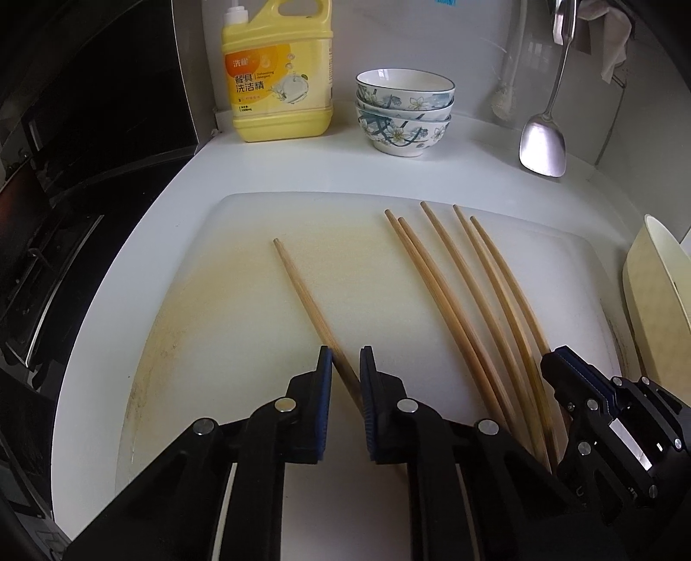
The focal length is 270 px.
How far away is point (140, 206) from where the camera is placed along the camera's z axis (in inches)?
9.74

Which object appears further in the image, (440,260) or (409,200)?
(409,200)

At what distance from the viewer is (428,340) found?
140mm

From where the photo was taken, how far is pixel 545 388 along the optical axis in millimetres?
118

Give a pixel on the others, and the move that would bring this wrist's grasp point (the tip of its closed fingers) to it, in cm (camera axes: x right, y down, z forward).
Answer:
(451, 309), offset (6.3, -2.2, 1.8)

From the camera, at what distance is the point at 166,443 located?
10.0 cm

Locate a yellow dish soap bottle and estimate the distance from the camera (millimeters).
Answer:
(281, 78), 242 millimeters

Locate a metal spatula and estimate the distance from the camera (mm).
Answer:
(542, 143), 265 mm

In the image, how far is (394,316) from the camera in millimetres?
149

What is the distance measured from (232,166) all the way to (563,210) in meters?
0.44

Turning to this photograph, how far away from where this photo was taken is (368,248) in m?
0.18

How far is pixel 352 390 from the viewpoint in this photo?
0.408 feet

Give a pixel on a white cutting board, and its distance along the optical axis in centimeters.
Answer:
(242, 345), 13.7 centimeters

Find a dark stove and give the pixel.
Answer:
(43, 242)

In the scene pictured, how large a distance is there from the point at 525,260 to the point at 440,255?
8.1 centimetres

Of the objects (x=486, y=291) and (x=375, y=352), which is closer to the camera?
(x=375, y=352)

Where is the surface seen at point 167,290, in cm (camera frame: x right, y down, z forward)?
(-13.9, 0.1, 17.3)

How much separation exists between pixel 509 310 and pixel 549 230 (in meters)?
0.14

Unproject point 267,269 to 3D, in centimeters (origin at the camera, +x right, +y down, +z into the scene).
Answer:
(-5.1, -1.3, 16.9)

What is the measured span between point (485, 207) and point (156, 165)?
0.47 meters

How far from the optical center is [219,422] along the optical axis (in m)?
0.11

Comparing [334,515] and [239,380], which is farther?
[239,380]
